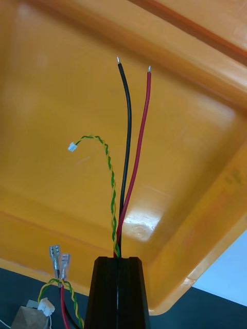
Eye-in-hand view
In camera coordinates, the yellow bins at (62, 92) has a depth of 8.6 inches.
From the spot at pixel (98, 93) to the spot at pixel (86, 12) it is 3.1 inches.
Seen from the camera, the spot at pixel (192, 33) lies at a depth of 5.5 inches.
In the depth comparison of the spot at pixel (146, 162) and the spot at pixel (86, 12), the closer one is the spot at pixel (86, 12).
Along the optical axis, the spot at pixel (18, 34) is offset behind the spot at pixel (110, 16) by 2.3 inches.
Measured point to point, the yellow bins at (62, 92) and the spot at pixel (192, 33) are 5.5 inches apart.
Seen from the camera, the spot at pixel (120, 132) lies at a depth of 9.3 inches.
